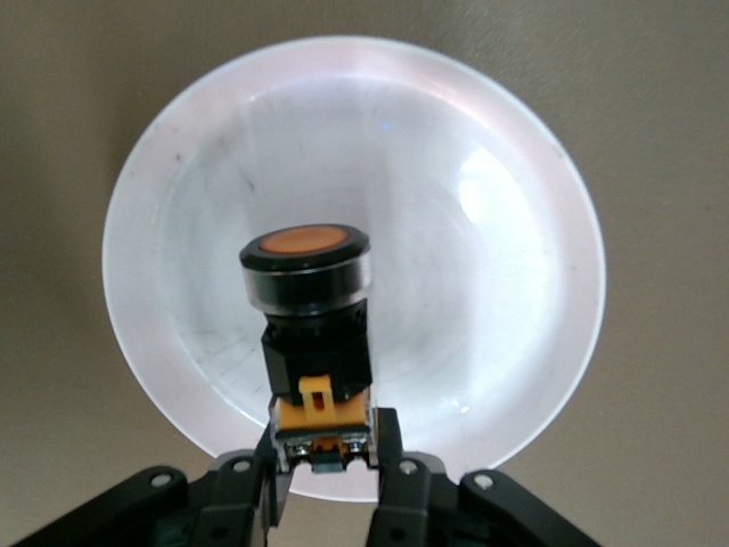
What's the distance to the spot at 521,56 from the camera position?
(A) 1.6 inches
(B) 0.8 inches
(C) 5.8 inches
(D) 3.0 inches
C
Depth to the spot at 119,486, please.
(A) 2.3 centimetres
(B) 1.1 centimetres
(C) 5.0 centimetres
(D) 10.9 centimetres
D
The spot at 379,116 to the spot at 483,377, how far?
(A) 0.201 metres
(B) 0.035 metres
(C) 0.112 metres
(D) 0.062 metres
C
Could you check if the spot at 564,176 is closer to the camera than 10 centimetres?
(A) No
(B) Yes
A
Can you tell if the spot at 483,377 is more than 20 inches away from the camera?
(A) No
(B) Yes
A
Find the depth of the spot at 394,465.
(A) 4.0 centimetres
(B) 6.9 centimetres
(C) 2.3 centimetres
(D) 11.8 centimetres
D
